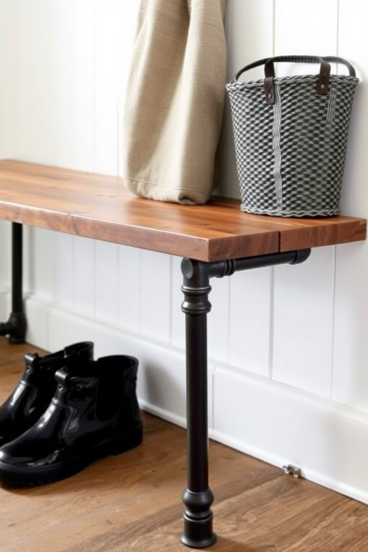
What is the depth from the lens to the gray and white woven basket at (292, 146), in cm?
186.7
